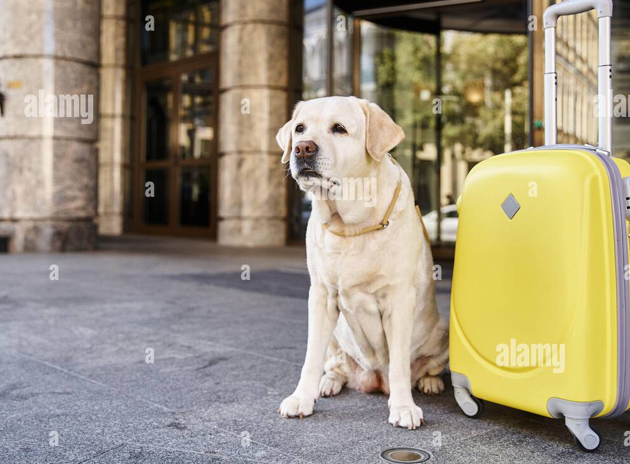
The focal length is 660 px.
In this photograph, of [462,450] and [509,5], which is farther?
[509,5]

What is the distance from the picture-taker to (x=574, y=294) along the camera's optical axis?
2426mm

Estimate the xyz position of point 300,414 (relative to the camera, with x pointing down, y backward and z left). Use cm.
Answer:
(80, -293, 6)

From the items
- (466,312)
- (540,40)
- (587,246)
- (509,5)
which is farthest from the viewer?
(509,5)

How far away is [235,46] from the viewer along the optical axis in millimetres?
14333

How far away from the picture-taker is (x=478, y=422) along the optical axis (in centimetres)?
284

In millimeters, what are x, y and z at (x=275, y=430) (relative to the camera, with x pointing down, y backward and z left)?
(816, -2749, 162)

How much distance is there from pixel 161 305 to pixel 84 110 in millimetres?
7422

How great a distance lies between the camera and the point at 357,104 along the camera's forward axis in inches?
115

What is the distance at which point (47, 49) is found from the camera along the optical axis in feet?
38.9

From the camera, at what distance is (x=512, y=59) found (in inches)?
491

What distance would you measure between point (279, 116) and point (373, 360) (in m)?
11.6

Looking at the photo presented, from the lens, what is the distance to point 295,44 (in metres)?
14.5

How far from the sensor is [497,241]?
2713mm

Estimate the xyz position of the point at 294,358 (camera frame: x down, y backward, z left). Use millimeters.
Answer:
(784, -4141, 126)

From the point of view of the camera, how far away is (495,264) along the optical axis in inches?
107

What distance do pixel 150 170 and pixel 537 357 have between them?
666 inches

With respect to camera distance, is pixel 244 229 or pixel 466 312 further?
pixel 244 229

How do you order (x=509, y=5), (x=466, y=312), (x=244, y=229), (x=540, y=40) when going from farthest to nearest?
(x=244, y=229)
(x=509, y=5)
(x=540, y=40)
(x=466, y=312)

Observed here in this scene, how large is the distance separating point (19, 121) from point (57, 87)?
888 millimetres

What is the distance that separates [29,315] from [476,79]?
31.5 ft

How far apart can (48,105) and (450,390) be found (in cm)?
1060

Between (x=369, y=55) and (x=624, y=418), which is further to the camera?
(x=369, y=55)
